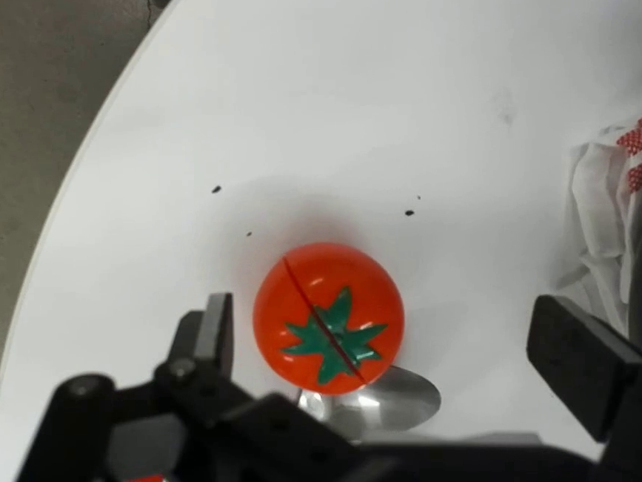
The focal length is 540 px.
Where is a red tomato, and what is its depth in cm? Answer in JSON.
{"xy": [325, 292], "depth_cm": 18.8}
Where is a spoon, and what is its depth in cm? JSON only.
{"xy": [395, 403], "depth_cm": 22.7}
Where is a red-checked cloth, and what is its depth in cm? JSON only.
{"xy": [603, 192], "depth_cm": 22.0}
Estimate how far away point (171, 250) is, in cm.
23.0
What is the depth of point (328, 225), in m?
0.23
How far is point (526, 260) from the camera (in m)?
0.24
